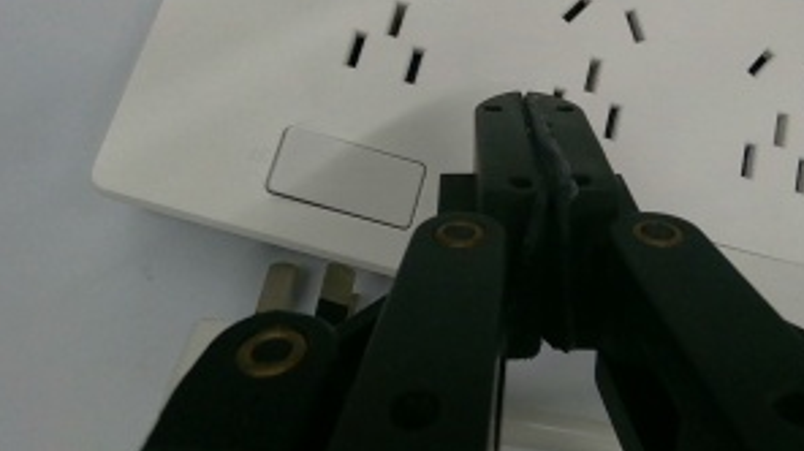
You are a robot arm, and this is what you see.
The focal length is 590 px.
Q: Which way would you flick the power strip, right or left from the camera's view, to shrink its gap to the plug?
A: left
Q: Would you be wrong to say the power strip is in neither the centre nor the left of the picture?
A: no
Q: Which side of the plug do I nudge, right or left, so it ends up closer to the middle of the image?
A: left
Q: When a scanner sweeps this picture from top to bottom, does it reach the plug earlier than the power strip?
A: no
